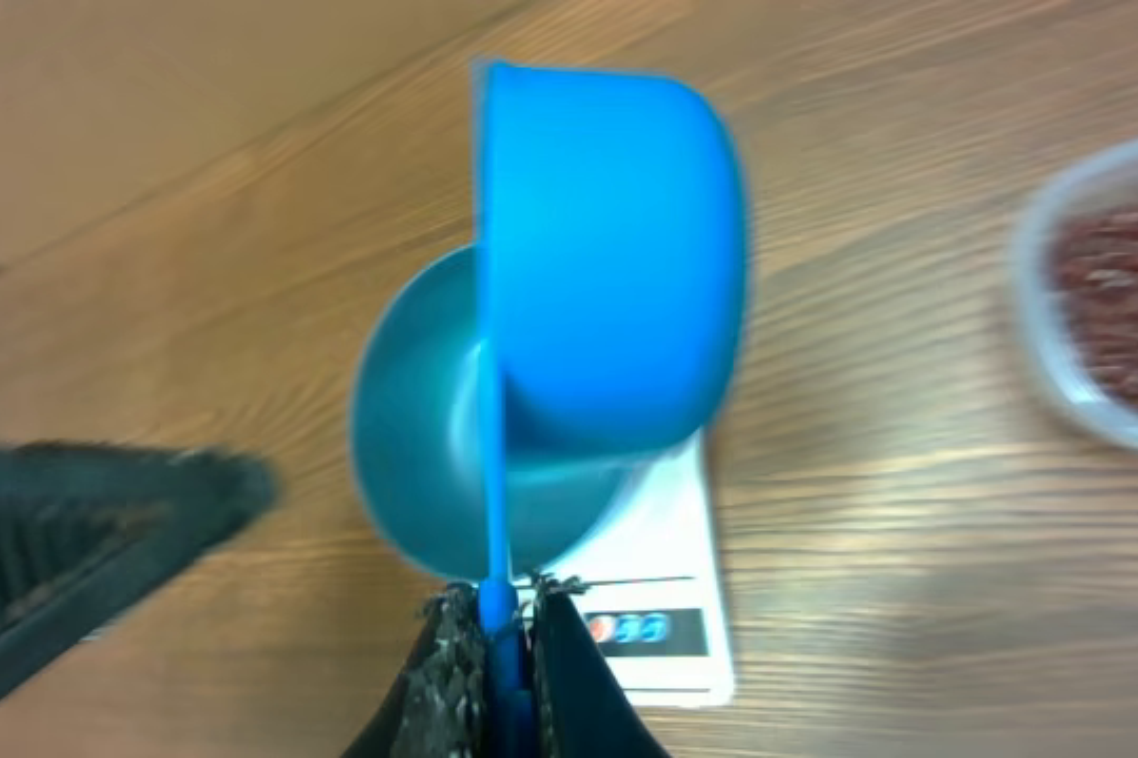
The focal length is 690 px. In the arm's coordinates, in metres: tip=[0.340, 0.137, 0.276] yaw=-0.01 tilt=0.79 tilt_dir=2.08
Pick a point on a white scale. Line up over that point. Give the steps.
White scale: pixel (645, 559)
Spot straight below the gripper: (785, 565)
Offset right in the picture ≈ -0.066 m
Offset up in the picture ≈ 0.002 m
Picture right, in the arm's axes = (cos(yaw), sin(yaw)) = (cos(-0.01), sin(-0.01)) = (1.000, -0.010)
Picture up, in the arm's axes = (-sin(yaw), cos(yaw)) = (0.010, 1.000)
Move = offset right * picture right + offset up * picture up = -0.066 * (1.000, -0.010) + 0.002 * (0.010, 1.000) = (-0.066, 0.003) m
Target = tip + move = (0.340, 0.137) + (-0.066, 0.003) = (0.274, 0.140) m
Length of the move = sqrt((-0.066)^2 + 0.003^2) = 0.066 m
Lined up to begin with (within 0.02 m)? 0.066 >= 0.02, so no
